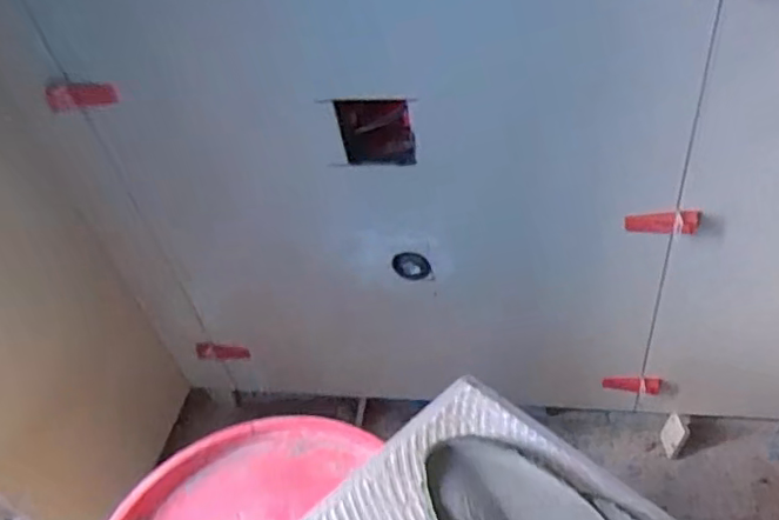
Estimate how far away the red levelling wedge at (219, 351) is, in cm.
99.4
